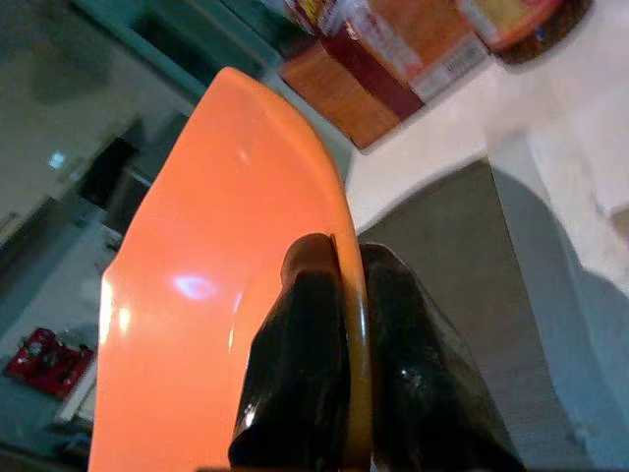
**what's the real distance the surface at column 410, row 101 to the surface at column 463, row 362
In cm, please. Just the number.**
33.6

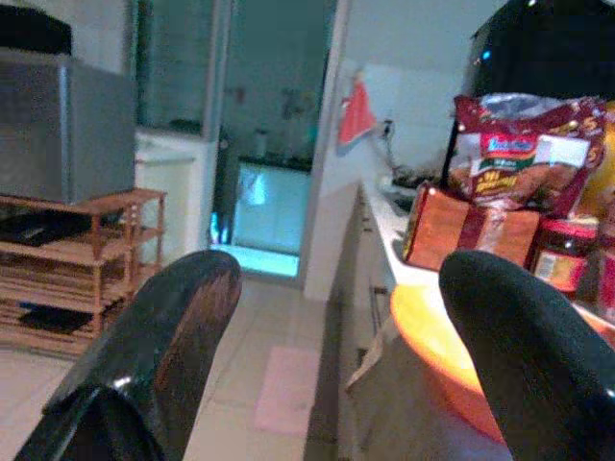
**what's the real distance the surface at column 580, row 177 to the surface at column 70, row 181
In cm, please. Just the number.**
123.6

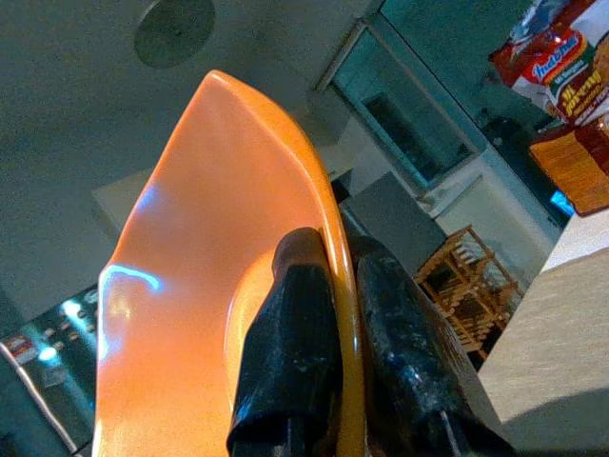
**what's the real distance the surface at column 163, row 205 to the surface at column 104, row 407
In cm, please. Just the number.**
10.1

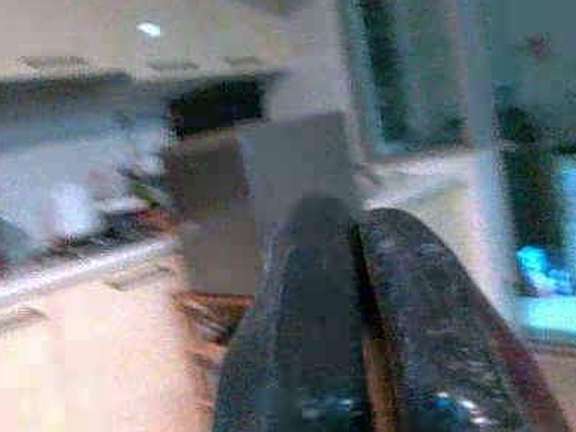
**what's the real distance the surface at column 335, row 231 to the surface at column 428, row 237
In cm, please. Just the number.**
1.2

